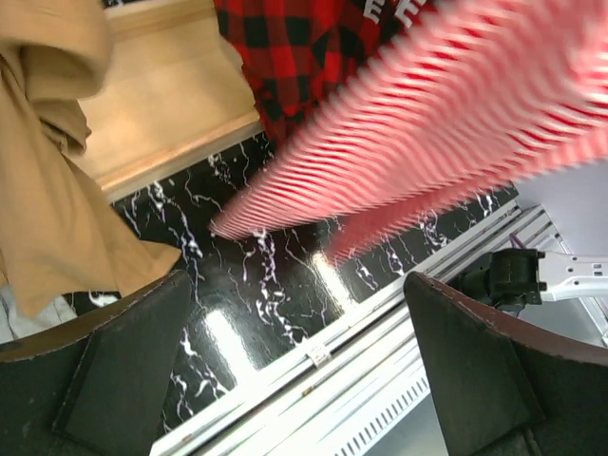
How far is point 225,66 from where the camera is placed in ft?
2.007

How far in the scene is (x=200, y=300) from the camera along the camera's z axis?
49.3 centimetres

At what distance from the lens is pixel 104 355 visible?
83mm

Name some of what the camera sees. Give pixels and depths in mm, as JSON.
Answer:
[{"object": "plaid shirt", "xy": [294, 47], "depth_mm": 532}]

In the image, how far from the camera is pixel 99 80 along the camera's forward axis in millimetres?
295

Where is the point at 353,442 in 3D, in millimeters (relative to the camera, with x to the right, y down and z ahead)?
(67, 291, 508)

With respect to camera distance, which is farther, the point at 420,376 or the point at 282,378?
the point at 420,376

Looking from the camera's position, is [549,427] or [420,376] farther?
[420,376]

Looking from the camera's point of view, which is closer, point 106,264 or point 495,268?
point 106,264

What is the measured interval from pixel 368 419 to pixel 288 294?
0.690 feet

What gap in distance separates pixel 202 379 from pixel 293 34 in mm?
485

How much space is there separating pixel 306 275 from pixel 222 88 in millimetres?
328

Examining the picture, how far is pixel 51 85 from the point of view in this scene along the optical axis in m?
0.282

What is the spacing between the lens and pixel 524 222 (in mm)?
771

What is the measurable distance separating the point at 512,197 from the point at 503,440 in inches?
32.14

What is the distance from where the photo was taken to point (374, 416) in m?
0.529

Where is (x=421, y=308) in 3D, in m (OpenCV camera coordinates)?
(0.042, 0.028, 0.133)

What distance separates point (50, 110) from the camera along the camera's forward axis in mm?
303
